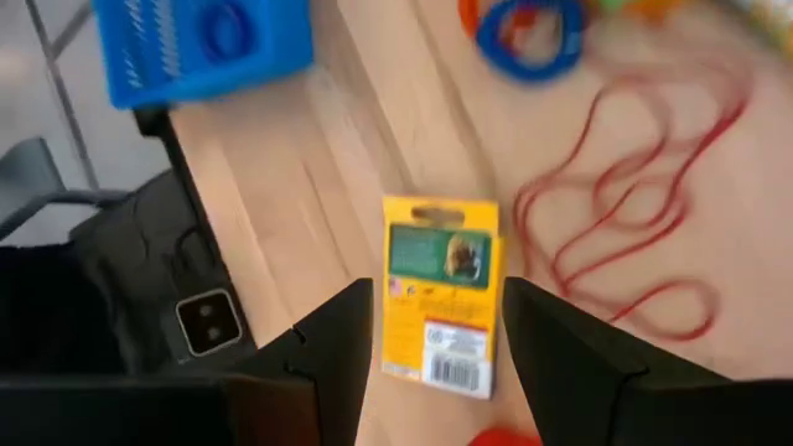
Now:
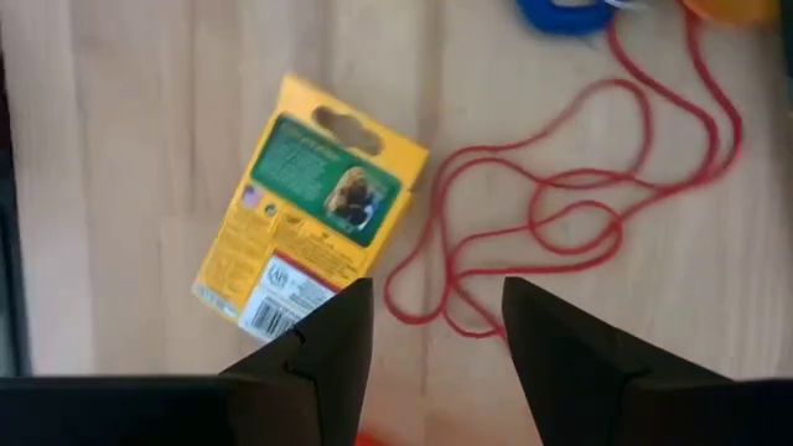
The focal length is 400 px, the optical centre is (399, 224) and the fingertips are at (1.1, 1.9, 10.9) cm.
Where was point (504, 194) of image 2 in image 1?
[571, 205]
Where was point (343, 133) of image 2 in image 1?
[436, 216]
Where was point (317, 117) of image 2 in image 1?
[414, 214]
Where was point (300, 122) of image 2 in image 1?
[405, 223]
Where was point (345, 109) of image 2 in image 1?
[429, 201]
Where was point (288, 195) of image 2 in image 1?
[417, 275]
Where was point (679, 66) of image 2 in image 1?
[655, 48]
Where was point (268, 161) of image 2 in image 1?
[395, 258]
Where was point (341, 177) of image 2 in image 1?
[447, 247]
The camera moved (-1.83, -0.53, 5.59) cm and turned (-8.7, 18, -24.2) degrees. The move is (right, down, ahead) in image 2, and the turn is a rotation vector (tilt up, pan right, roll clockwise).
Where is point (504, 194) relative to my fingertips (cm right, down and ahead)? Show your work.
Same point in image 1: (571, 205)
Lens distortion: small
Corrected for the turn = (571, 205) rotated by (8.7, -18, 24.2) degrees = (445, 191)
Shift in x = 445 − 504 = -59 px
Pixels from centre = 445 − 399 = 46 px
Depth = (focal length × move right − pixels from centre × move ahead) / shift = (400 × (-1.83) − 46 × 5.59) / (-59) = (-732 − 257.14) / (-59) = -989.14 / (-59) = 16.8 cm
Right of the camera = (x − centre x) × depth / focal length = (504 − 399) × 16.8 / 400 = 4.4 cm
Down from the camera = (y − centre y) × depth / focal length = (194 − 224) × 16.8 / 400 = -1.3 cm
Offset = (right, down, depth) − fingertips = (4.4, -1.3, 16.8) − (1.1, 1.9, 10.9) = (3.3, -3.2, 5.9) cm
Would closing now pinch that exact spot? no
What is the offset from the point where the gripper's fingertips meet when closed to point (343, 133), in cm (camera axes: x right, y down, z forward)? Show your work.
Same point in image 1: (436, 216)
Lens distortion: small
Corrected for the turn = (436, 216) rotated by (8.7, -18, 24.2) degrees = (325, 145)
Shift in x = 325 − 343 = -18 px
Pixels from centre = 325 − 399 = -74 px
Depth = (focal length × move right − pixels from centre × move ahead) / shift = (400 × (-1.83) − (-74) × 5.59) / (-18) = (-732 − (-413.66)) / (-18) = -318.34 / (-18) = 17.7 cm
Right of the camera = (x − centre x) × depth / focal length = (343 − 399) × 17.7 / 400 = -2.5 cm
Down from the camera = (y − centre y) × depth / focal length = (133 − 224) × 17.7 / 400 = -4.0 cm
Offset = (right, down, depth) − fingertips = (-2.5, -4.0, 17.7) − (1.1, 1.9, 10.9) = (-3.6, -5.9, 6.8) cm
Would closing now pinch that exact spot? no
